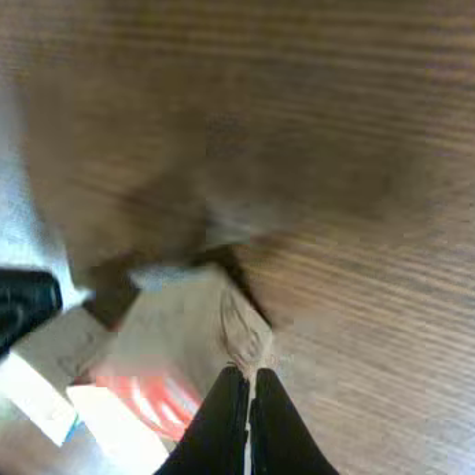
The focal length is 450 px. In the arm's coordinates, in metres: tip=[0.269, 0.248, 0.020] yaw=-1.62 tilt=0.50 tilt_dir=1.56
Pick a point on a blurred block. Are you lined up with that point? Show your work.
Blurred block: at (175, 345)
Where the gripper would land: (299, 315)
Offset right in the picture ≈ -0.019 m
Offset up in the picture ≈ 0.003 m
Picture right, in the arm's axes = (cos(yaw), sin(yaw)) = (cos(-1.62), sin(-1.62)) = (-0.049, -0.999)
Picture up, in the arm's axes = (-sin(yaw), cos(yaw)) = (0.999, -0.049)
Move = offset right * picture right + offset up * picture up = -0.019 * (-0.049, -0.999) + 0.003 * (0.999, -0.049) = (0.004, 0.019) m
Goal = tip + move = (0.269, 0.248) + (0.004, 0.019) = (0.273, 0.267) m
Distance to move = sqrt(0.004^2 + 0.019^2) = 0.019 m
Lined up (within 0.02 m)? 0.019 < 0.02, so yes
